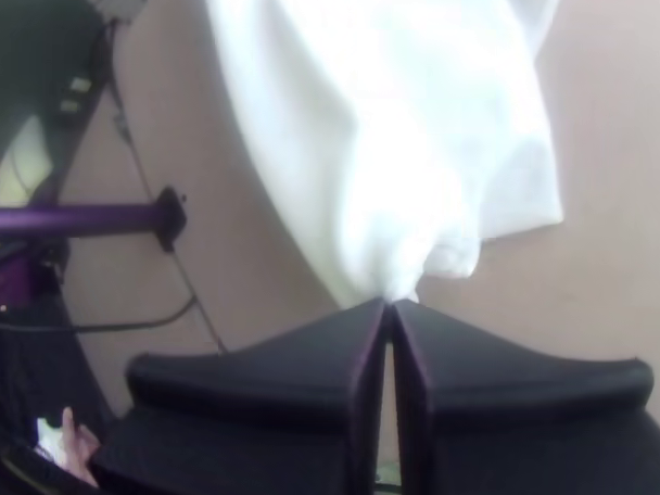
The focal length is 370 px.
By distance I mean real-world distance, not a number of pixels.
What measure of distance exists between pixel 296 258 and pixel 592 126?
0.715ft

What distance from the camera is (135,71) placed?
1.252ft

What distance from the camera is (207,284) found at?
331 millimetres

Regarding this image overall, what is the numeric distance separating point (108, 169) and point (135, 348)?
232 mm

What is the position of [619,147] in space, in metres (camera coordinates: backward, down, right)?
(-0.159, -0.054, 0.162)

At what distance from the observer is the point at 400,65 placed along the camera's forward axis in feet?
0.603

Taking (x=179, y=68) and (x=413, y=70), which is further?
(x=179, y=68)

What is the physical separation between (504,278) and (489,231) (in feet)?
0.101

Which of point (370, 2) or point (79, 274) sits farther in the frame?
point (79, 274)

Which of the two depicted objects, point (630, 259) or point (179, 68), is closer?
point (630, 259)

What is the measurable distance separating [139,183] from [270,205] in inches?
7.90

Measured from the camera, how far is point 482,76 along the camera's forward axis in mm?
176

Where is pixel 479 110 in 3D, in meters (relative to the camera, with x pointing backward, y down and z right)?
(-0.178, -0.073, 0.079)

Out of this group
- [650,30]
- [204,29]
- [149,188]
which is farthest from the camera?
[149,188]

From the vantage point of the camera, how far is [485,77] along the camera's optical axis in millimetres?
176

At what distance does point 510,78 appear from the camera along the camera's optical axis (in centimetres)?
17.3

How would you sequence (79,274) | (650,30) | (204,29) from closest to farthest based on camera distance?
(650,30)
(204,29)
(79,274)

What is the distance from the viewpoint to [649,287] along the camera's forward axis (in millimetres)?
157

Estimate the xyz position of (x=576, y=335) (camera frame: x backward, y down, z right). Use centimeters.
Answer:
(-18.3, 5.8, 14.4)

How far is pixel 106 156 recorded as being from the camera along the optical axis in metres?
0.423

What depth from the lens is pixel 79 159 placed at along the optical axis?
1.570 ft

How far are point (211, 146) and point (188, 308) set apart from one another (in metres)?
0.158

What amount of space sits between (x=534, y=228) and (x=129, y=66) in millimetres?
482
